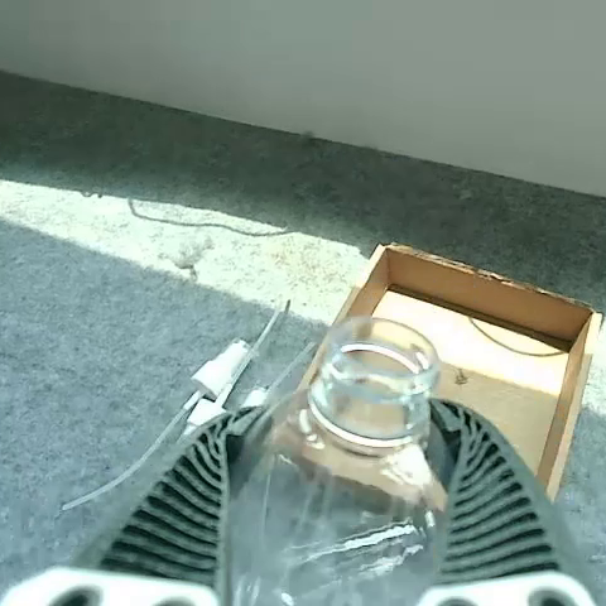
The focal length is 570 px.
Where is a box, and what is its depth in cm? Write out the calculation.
Pixel: (479, 342)
Edges: (382, 246), (579, 408)
Size in the image = sqrt((579 - 382)**2 + (408 - 246)**2) = 255 px
Physical size ~ 16.6 cm
Distance from the camera = focal length * physical size / size in the image = 570 * 16.6 / 255 = 37.1 cm
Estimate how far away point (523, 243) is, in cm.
44.6
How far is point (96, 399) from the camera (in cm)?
38.2
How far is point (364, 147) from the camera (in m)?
0.518
